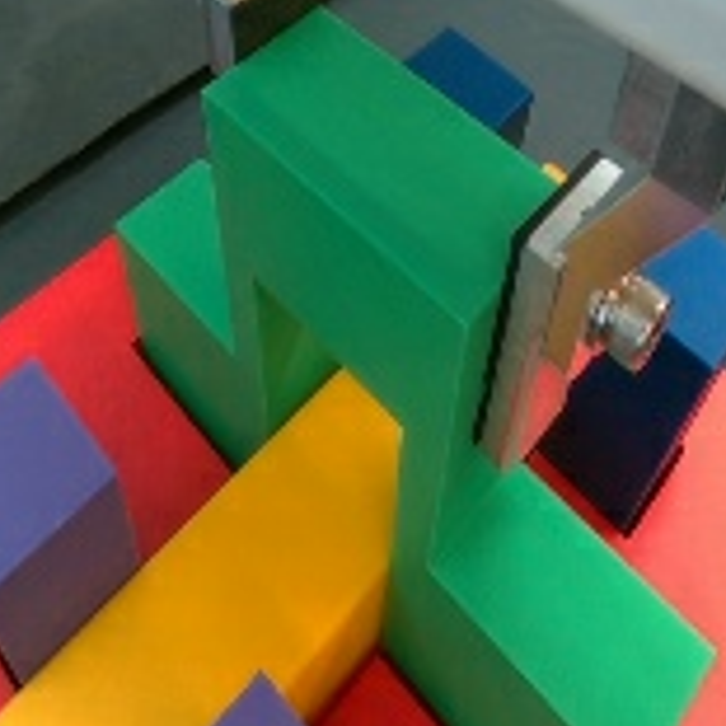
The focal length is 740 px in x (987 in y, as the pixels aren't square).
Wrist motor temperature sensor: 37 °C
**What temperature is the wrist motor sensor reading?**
37 °C

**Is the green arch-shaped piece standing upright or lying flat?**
Standing upright

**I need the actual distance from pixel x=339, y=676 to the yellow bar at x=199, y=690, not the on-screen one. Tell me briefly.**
That's roughly 4.0 cm.

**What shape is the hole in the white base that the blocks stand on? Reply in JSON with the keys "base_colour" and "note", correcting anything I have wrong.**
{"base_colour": "red", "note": "The base under the blocks is red, not white."}

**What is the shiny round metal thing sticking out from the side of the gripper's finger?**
A screw or bolt

